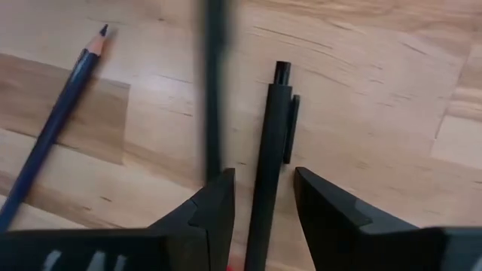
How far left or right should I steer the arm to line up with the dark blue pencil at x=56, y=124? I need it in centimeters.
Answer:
11.5cm to the left
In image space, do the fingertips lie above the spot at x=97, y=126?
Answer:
No
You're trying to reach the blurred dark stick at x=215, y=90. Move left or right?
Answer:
Left
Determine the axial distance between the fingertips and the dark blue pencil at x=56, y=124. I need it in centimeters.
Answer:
3.2cm
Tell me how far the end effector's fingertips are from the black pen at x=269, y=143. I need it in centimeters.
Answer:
1.6cm
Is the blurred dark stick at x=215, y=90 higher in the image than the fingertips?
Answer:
Yes
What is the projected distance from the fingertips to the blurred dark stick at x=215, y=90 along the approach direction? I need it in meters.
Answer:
0.016m
